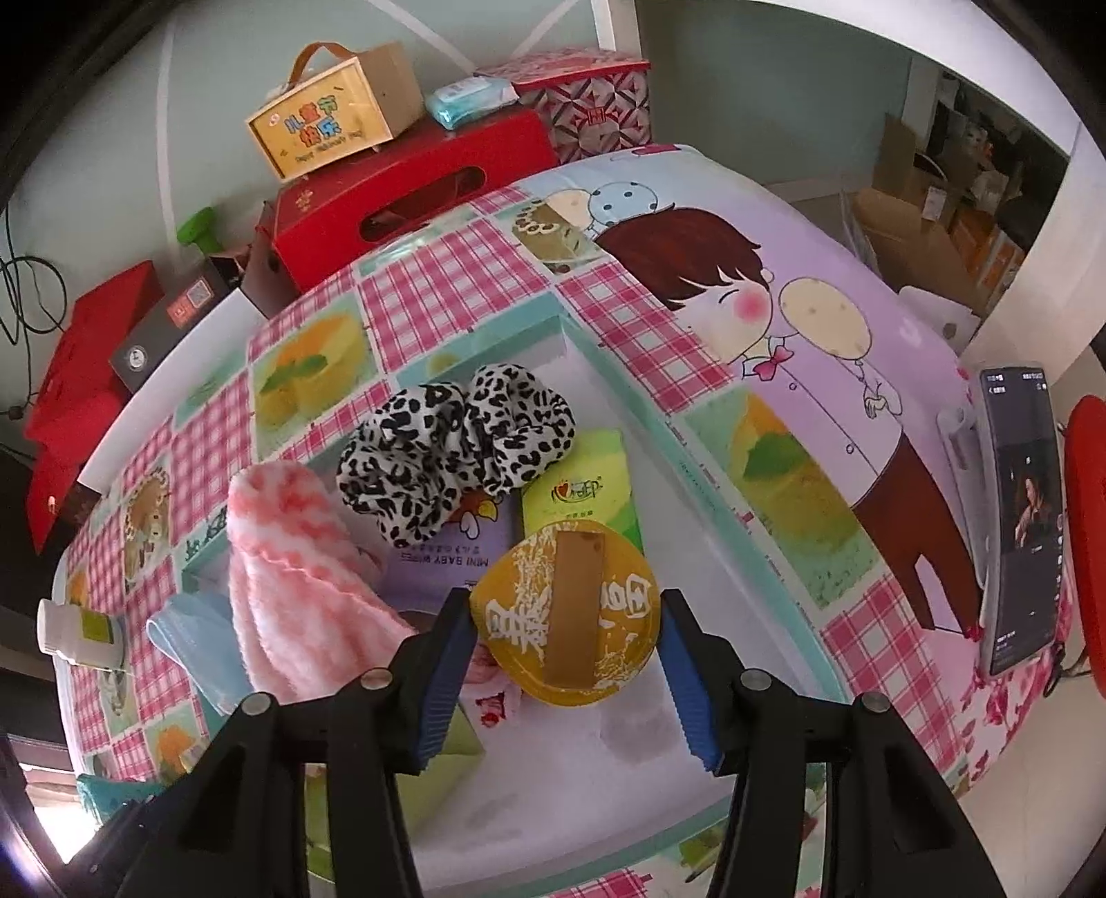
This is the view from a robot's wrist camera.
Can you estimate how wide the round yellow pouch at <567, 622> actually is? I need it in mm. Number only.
48
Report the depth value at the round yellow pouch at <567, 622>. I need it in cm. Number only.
10.6
